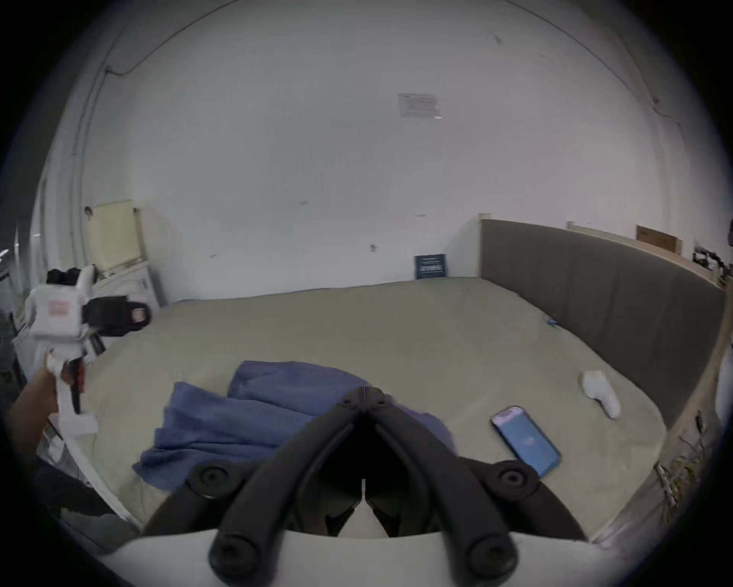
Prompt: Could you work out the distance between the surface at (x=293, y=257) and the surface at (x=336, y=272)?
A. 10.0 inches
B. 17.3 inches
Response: A

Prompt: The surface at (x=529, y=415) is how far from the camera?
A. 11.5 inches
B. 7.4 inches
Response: A

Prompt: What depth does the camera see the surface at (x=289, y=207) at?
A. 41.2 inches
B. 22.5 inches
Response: A

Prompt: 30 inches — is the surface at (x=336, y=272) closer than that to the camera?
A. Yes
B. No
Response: B

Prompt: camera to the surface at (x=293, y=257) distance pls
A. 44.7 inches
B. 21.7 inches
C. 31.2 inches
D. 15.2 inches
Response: A

